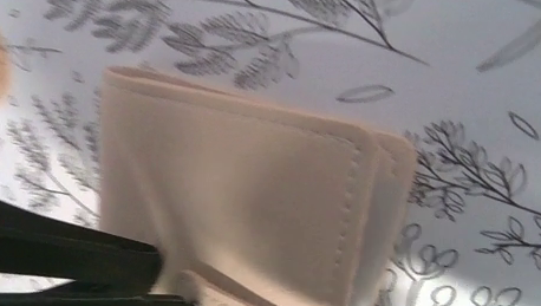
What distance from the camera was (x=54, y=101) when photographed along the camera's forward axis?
15.6 centimetres

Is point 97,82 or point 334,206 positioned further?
point 97,82

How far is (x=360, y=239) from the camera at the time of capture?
0.320 feet

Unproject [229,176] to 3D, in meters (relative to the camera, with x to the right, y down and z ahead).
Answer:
(-0.009, 0.005, 0.107)

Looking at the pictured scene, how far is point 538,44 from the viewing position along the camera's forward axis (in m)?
0.092

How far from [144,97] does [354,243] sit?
57 mm

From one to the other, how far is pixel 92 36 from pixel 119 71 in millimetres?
15

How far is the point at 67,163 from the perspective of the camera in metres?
0.158

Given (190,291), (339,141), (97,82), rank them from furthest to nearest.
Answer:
(97,82)
(190,291)
(339,141)

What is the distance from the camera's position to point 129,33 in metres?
0.135

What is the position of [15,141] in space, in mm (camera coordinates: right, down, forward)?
(-92, -5, 171)

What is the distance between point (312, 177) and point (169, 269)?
48 mm

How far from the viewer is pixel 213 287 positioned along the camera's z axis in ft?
0.380

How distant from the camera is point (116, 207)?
130 mm

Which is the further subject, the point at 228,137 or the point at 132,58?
the point at 132,58

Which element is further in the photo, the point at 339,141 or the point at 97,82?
the point at 97,82

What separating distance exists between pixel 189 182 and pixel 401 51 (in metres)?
0.051

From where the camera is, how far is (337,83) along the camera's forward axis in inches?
4.30

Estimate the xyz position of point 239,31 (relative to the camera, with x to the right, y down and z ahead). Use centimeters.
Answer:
(-0.8, -2.8, 11.8)

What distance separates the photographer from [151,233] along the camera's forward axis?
0.124m

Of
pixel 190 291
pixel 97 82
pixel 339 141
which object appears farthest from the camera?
pixel 97 82

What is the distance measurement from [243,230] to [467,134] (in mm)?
46
